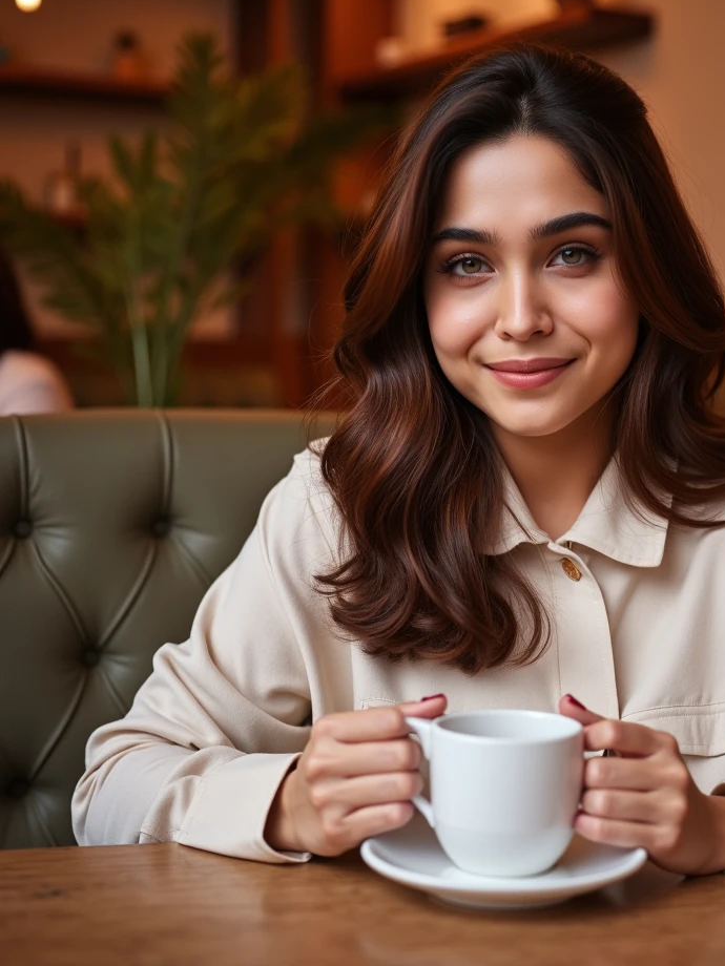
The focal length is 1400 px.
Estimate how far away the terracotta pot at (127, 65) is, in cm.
689.5
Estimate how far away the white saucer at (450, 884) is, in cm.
85.8
